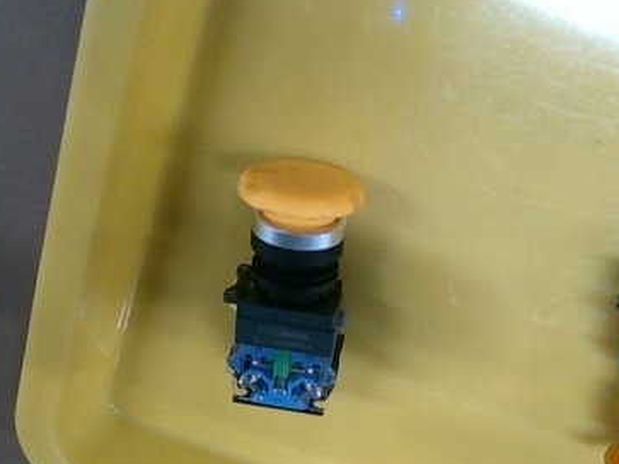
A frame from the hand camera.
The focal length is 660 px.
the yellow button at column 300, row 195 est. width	2 cm
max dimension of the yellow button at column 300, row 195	4 cm
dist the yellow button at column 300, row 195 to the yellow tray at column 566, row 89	8 cm
